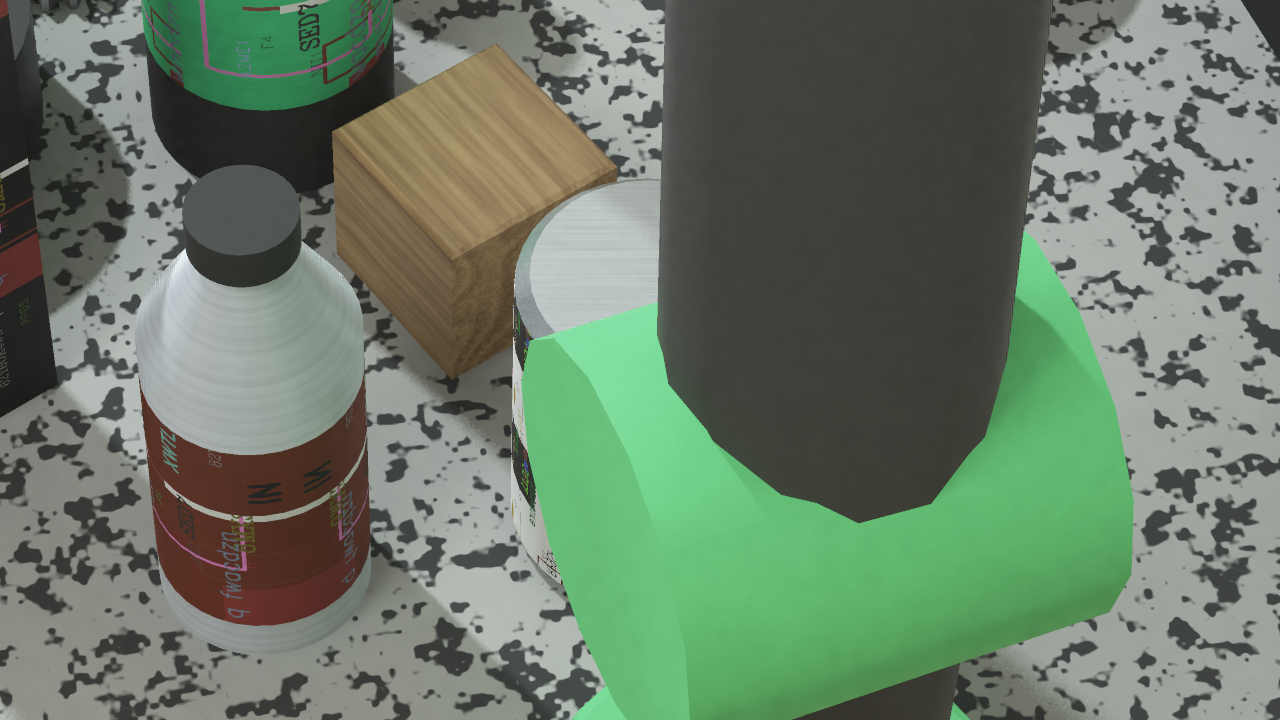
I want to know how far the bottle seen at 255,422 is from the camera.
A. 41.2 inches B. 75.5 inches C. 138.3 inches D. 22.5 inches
A
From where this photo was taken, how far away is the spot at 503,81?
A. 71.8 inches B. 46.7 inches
B
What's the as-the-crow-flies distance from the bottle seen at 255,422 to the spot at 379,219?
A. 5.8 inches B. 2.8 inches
A
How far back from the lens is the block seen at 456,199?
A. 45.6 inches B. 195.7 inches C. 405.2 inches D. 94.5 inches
A
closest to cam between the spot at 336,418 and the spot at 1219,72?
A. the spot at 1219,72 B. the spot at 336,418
B
